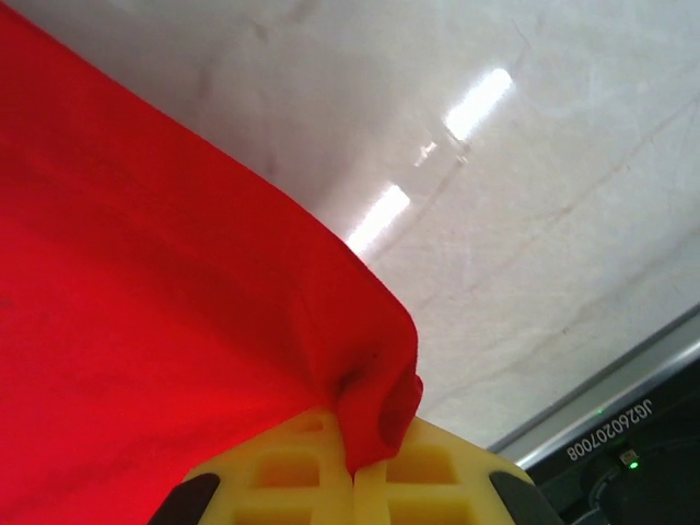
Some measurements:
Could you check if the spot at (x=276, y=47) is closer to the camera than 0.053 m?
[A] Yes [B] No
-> B
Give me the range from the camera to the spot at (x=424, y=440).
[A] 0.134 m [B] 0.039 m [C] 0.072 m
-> C
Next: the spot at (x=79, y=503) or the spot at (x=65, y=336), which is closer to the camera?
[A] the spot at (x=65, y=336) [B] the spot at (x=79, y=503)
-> A
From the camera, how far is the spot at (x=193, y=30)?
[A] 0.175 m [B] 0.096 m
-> B
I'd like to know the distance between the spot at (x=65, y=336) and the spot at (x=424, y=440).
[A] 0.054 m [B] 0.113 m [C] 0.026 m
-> B
